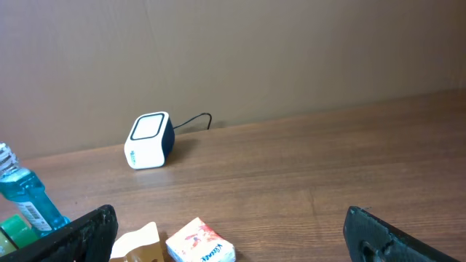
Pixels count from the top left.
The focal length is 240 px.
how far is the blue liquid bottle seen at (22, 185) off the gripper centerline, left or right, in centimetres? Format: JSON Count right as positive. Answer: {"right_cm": -27.4}
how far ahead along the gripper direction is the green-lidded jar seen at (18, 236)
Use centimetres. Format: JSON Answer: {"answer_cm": 16.2}
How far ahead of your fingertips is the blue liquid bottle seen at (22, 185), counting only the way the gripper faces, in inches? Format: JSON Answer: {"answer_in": 6.9}
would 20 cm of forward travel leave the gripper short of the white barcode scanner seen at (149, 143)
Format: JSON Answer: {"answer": true}
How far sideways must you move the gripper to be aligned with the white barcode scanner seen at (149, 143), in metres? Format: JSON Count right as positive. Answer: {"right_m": -0.175}
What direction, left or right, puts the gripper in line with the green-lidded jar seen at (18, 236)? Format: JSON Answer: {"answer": "left"}
